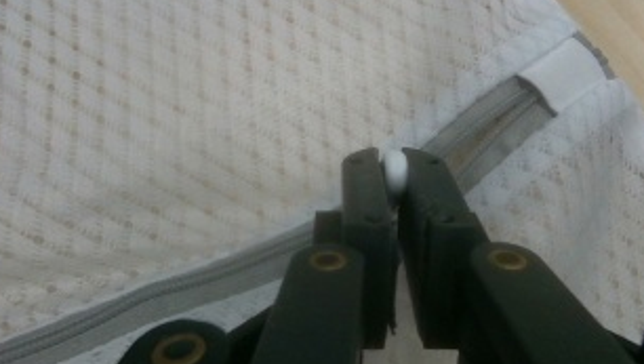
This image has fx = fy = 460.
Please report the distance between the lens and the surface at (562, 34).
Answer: About 15.2 cm.
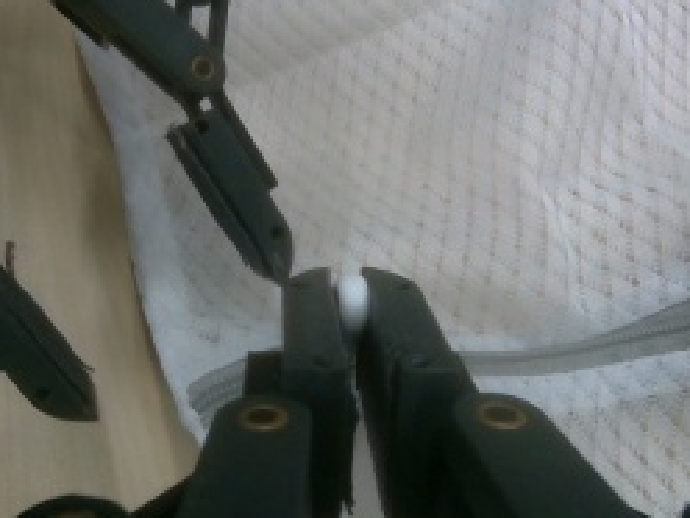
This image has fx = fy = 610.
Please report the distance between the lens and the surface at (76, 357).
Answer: About 13.9 cm.
